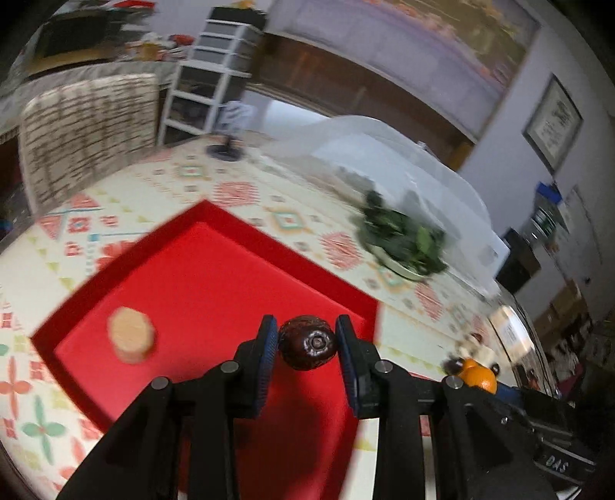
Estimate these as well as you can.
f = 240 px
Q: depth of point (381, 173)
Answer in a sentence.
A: Point (381, 173) sits about 526 millimetres away.
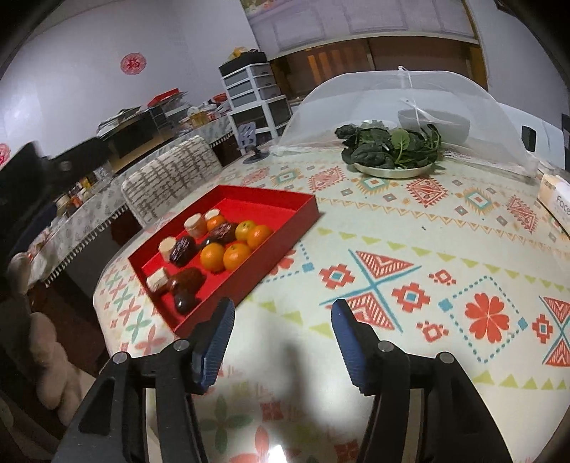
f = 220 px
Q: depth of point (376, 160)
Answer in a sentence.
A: Point (376, 160) sits about 319 millimetres away.
